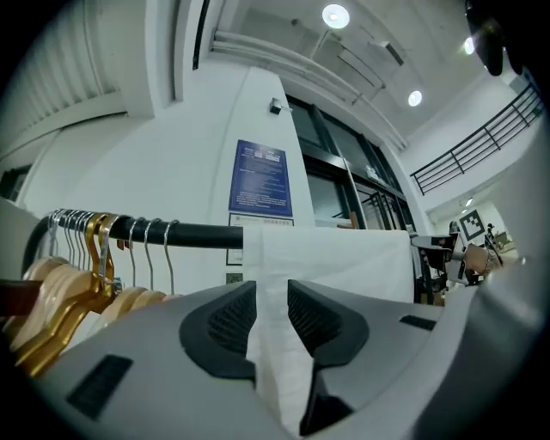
Operator: Is the point at column 163, row 210 or is the point at column 173, row 153 the farther one from the camera?
Robot: the point at column 173, row 153
Operator: Now find how far the point at column 292, row 200 is from the point at column 163, row 210. [millimetres]
Robot: 582 millimeters
Operator: Can you tell me whether the point at column 292, row 200 or the point at column 379, row 192 is closer to the camera?
Robot: the point at column 292, row 200
Operator: please estimate depth for the point at column 190, row 205
[millimetres]
Robot: 470 millimeters
Operator: The point at column 218, row 108 closer than 300 millimeters to the lens? Yes or no?
Robot: no
Operator: From where this photo was taken, how far away is the point at column 308, row 146? [millimetres]
Robot: 1370 millimeters
